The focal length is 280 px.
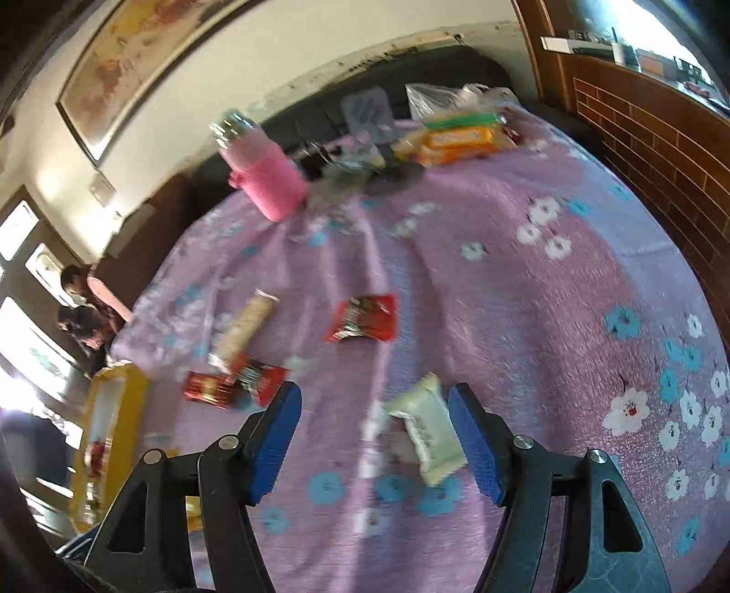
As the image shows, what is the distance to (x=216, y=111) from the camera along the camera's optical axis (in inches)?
46.29

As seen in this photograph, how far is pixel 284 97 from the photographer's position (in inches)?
46.26

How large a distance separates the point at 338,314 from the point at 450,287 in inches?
3.38

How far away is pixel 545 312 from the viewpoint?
0.499 ft

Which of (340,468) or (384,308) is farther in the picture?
(384,308)

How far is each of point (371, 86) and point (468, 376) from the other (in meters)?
1.39

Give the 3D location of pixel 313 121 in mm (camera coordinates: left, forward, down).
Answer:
(287, 1124, -949)

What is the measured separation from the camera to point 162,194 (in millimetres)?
1271

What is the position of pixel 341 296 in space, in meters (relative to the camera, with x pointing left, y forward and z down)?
(0.026, 0.236, -0.015)

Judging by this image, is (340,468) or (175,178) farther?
(175,178)

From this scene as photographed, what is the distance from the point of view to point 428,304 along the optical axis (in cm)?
19.3

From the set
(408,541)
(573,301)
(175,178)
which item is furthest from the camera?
(175,178)

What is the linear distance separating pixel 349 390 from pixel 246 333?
122mm

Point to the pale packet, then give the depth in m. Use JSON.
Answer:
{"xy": [426, 429], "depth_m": 0.131}

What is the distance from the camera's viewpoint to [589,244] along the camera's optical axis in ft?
0.46

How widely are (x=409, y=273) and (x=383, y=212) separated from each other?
0.329 feet

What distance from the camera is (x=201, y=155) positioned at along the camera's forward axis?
4.578ft

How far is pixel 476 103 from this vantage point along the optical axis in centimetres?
78.9
